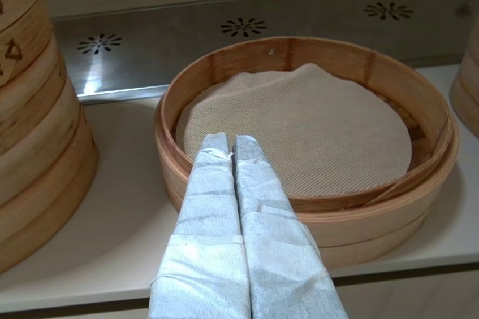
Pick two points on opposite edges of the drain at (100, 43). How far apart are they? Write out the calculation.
Real span ≈ 7.5 cm
Opposite edges: (77, 49), (122, 39)
Span in the image = √((122 − 77)² + (49 − 39)²) = 46 px
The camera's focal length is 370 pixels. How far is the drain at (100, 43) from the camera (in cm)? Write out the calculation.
Depth = focal length × real span ÷ span in the image = 370 × 7.5 ÷ 46 = 60.3 cm
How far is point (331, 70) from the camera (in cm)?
43.6
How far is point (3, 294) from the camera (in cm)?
32.2
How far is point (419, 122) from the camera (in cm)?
36.1
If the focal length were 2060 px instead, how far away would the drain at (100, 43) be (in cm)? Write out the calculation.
Depth = focal length × real span ÷ span in the image = 2060 × 7.5 ÷ 46 = 335.9 cm
